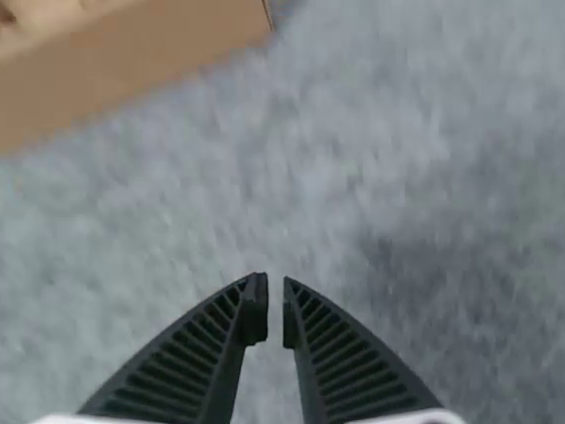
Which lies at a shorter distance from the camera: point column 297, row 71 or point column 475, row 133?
point column 475, row 133
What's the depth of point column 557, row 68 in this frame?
roughly 22.6 cm
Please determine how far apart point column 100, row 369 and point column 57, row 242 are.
roughly 7.5 cm
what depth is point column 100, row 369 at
roughly 21.1 cm
